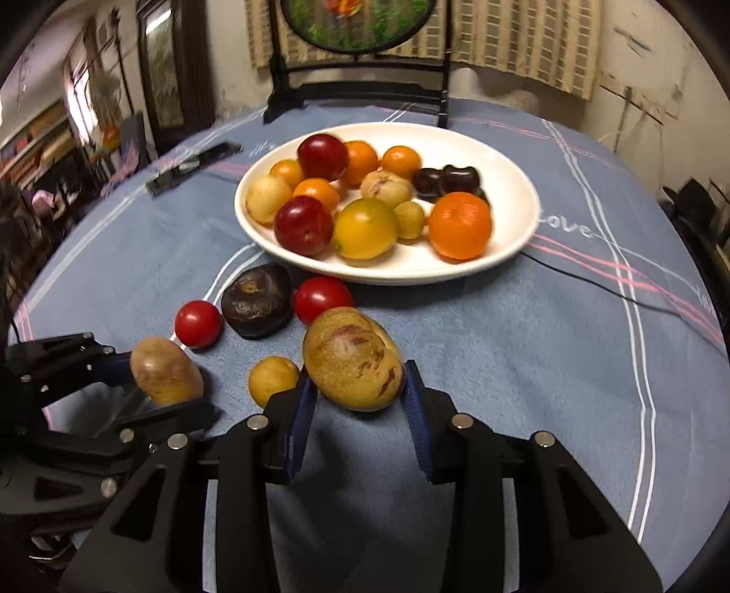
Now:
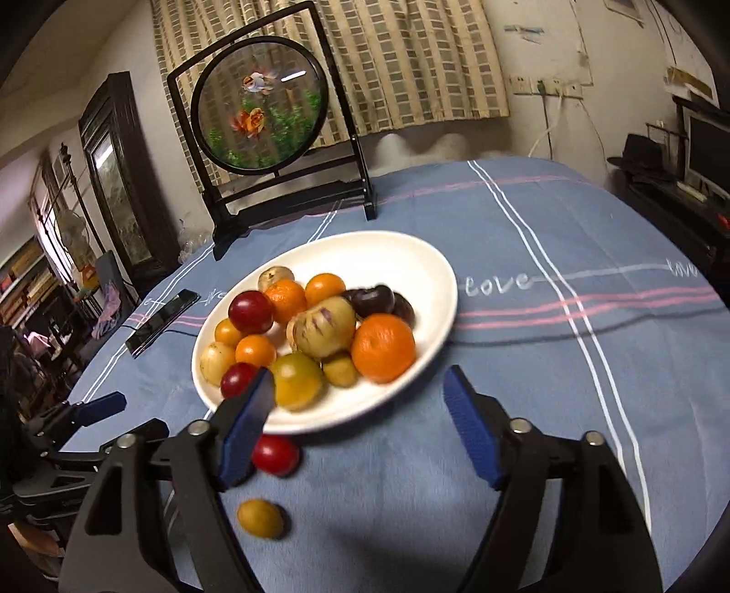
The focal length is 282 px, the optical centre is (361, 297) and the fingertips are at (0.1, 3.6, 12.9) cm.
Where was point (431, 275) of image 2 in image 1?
[511, 188]
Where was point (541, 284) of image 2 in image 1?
[601, 241]
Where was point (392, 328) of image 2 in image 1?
[477, 209]
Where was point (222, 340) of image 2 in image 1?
[280, 176]
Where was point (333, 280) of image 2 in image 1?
[413, 155]
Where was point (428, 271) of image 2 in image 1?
[507, 184]
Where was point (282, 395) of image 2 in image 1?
[348, 239]
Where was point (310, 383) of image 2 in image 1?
[381, 236]
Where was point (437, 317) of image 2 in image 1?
[515, 225]
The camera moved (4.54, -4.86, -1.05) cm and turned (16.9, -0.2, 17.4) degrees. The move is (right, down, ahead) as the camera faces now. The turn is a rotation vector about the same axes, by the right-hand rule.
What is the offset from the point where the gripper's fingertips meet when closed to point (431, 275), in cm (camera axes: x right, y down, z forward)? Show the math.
In image 1: (511, 188)
Lens distortion: too large to triangulate
Depth by eye ≈ 24.8 cm
Right of the camera ≈ 6.4 cm
Down from the camera ≈ -2.0 cm
From the fingertips = (right, down, depth) - fingertips = (6.4, -2.0, 24.8) - (0.1, 3.6, 12.9) = (6.3, -5.6, 11.9) cm
Between the fingers? no
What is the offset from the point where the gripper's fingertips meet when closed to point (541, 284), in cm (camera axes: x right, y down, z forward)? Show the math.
In image 1: (601, 241)
Lens distortion: too large to triangulate
Depth by eye ≈ 21.7 cm
Right of the camera ≈ 16.3 cm
Down from the camera ≈ -1.2 cm
From the fingertips = (right, down, depth) - fingertips = (16.3, -1.2, 21.7) - (0.1, 3.6, 12.9) = (16.2, -4.8, 8.8) cm
Between the fingers? no
